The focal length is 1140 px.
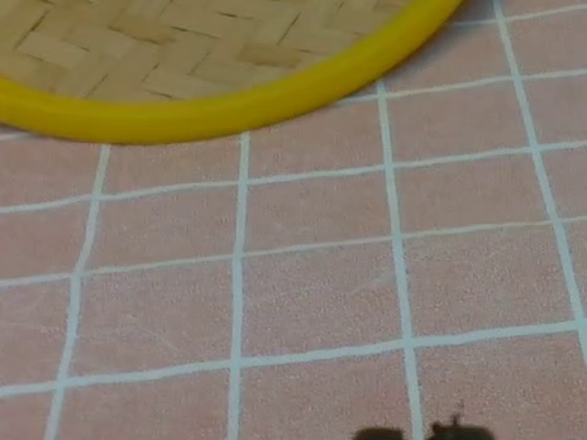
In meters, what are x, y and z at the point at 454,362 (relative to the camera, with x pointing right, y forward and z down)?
(0.043, 0.302, 0.038)

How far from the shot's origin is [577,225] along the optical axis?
0.332 meters

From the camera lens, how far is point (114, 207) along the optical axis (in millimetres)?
369

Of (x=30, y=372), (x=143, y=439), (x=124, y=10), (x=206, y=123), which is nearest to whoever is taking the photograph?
(x=143, y=439)

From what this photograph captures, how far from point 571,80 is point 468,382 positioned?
0.138 meters

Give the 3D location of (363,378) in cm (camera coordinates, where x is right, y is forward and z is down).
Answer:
(1.9, 30.2, 4.2)

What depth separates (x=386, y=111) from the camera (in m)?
0.389

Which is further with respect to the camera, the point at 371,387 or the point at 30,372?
the point at 30,372

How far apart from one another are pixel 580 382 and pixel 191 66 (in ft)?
0.627

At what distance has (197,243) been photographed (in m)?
0.351

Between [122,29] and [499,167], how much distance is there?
0.151 metres

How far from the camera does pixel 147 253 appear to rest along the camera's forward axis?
0.351 meters

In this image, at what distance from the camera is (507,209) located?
0.343 m

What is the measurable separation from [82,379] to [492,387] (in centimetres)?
11.1

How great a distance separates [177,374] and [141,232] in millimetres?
61

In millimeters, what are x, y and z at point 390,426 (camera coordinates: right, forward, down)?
(25, 290, 53)

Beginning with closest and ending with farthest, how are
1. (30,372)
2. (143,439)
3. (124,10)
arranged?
(143,439), (30,372), (124,10)

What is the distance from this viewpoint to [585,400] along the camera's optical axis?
0.286m

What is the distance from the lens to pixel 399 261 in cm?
33.2

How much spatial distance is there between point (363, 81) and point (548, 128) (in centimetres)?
6.8

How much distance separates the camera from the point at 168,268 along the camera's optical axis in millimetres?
344

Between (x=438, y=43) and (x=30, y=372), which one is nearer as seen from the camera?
(x=30, y=372)

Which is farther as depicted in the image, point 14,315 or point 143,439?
point 14,315
